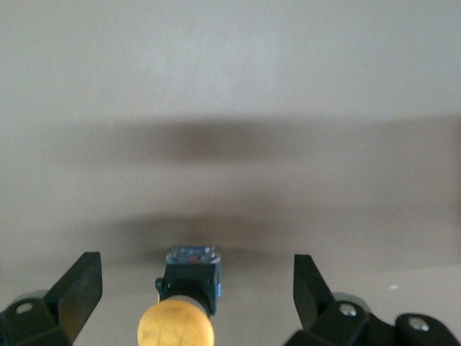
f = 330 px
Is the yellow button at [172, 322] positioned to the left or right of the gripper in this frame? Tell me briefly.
To center on the yellow button at [172, 322], the arm must translate left.
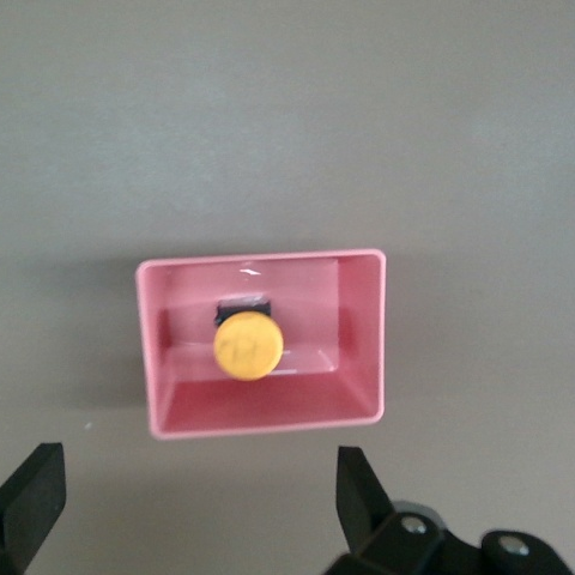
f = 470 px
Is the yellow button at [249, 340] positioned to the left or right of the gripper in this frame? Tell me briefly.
To center on the yellow button at [249, 340], the arm must translate right.
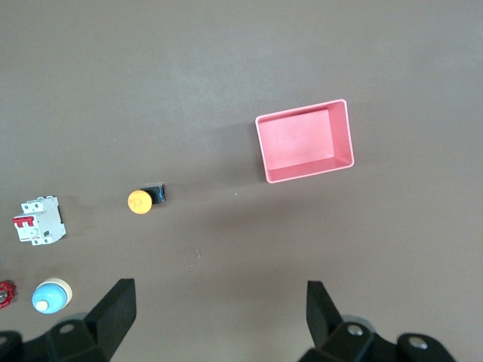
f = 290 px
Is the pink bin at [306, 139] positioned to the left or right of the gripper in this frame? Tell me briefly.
To center on the pink bin at [306, 139], the arm must translate right.
